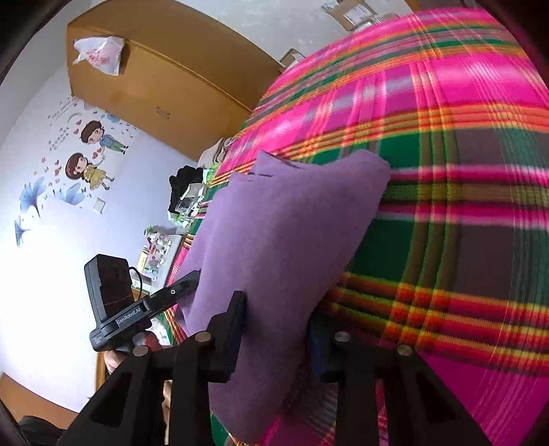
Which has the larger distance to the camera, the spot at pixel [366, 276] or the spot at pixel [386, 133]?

spot at pixel [386, 133]

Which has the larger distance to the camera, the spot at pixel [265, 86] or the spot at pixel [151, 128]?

spot at pixel [151, 128]

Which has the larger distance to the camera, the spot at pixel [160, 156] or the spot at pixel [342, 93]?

spot at pixel [160, 156]

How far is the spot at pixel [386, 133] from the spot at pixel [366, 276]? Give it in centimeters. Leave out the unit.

11.9

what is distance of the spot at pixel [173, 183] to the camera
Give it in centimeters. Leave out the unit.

90.1

